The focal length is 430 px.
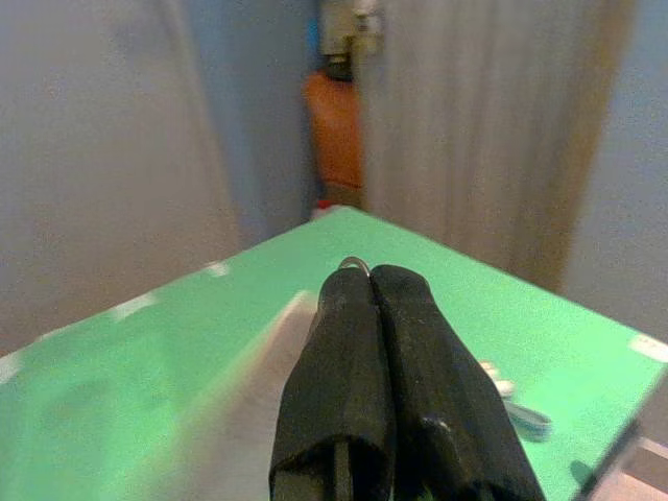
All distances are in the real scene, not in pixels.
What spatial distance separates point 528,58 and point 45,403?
83.5cm

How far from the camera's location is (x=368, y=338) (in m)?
0.067

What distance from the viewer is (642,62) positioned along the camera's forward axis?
1.753ft

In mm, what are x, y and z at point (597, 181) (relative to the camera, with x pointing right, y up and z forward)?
(390, 108, 634)

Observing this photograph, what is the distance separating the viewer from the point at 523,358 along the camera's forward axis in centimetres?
39.1

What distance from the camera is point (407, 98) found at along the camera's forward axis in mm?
884

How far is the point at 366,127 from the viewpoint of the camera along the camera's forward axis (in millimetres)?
970

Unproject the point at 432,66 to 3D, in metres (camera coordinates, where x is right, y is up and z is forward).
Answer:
(0.186, 0.364, 0.826)

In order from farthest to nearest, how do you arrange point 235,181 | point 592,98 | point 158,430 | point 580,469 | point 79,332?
point 235,181, point 592,98, point 79,332, point 158,430, point 580,469

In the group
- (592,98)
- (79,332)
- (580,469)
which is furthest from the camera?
(592,98)

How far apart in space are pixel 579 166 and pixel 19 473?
0.767 metres

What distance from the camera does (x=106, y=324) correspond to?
0.497 meters

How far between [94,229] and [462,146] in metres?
0.763

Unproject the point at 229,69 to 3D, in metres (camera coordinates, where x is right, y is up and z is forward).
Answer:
(-0.247, 0.417, 0.962)

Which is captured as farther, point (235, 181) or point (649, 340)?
point (235, 181)

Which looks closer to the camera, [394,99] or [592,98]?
[592,98]

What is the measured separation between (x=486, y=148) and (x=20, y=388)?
81.5 cm

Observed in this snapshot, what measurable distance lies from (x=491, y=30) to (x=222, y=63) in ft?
1.862

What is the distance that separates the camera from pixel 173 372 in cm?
42.0

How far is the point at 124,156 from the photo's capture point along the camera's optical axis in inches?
33.55

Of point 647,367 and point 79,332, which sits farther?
point 79,332

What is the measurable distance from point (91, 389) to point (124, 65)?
2.151ft

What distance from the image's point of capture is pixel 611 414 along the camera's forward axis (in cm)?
33.6
